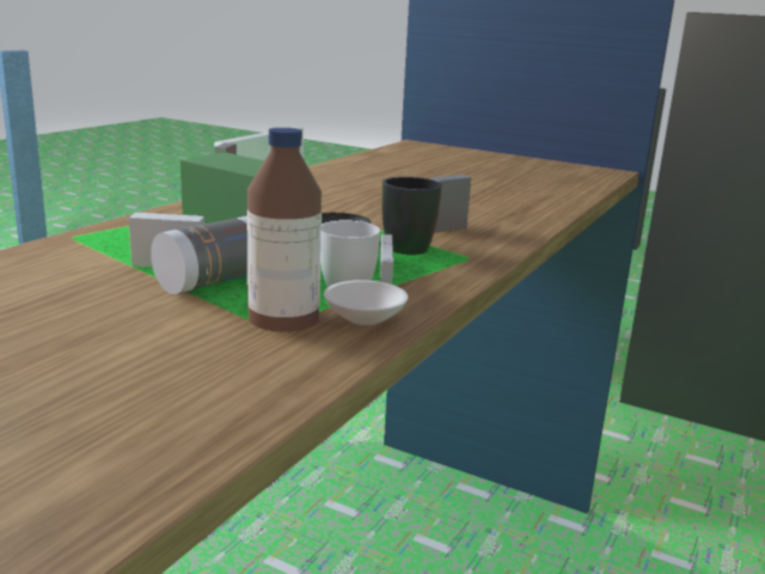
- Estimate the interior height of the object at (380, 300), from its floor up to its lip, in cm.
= 1.9
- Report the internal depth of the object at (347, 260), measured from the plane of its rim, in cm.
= 5.8
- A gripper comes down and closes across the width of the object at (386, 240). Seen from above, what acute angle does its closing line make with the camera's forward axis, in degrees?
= 90
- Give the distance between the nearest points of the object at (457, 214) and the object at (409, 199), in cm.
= 5.1
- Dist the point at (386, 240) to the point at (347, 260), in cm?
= 12.4
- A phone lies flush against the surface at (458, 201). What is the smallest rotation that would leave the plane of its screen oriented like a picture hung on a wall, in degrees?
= 0
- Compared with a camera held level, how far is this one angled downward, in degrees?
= 20
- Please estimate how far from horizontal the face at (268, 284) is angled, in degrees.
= 90
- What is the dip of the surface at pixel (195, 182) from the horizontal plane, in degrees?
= 90
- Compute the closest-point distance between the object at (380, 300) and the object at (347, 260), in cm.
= 2.2
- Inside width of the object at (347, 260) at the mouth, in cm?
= 6.1
